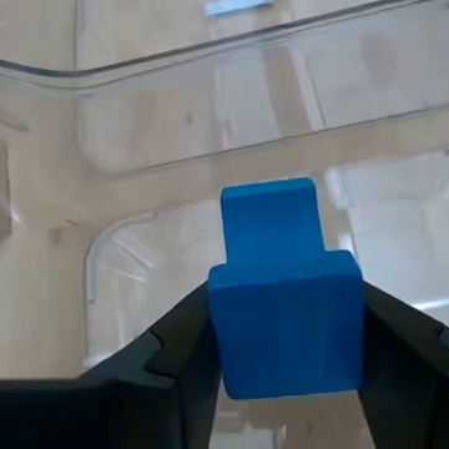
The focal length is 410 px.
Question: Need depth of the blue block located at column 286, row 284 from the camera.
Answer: I'd say 79mm.

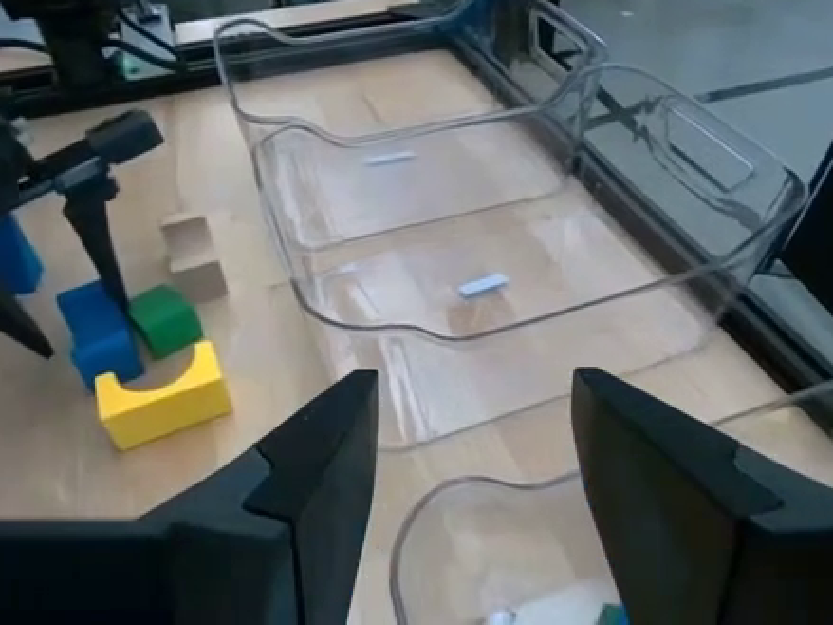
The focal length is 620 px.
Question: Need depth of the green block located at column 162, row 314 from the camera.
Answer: I'd say 354mm.

